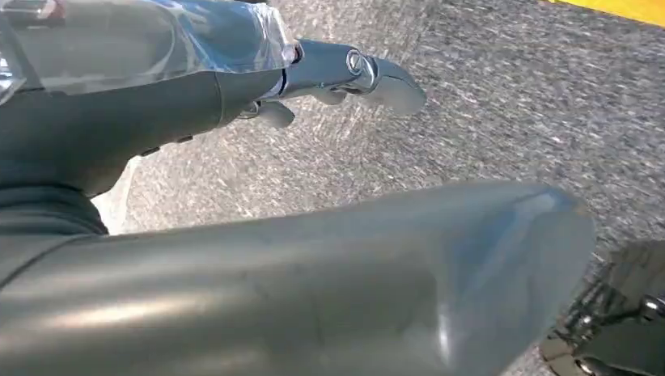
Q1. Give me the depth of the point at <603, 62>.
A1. 6.8 inches

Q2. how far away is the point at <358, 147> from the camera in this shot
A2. 10.3 inches

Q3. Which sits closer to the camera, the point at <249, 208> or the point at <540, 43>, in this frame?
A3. The point at <540, 43>

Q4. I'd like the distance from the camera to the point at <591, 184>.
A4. 6.9 inches

